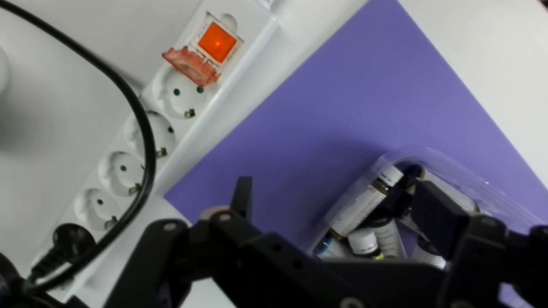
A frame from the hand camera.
Width across the lid @ (362, 240), please.
A) 2.1 centimeters
B) 7.7 centimeters
C) 1.1 centimeters
D) 4.0 centimeters
A)

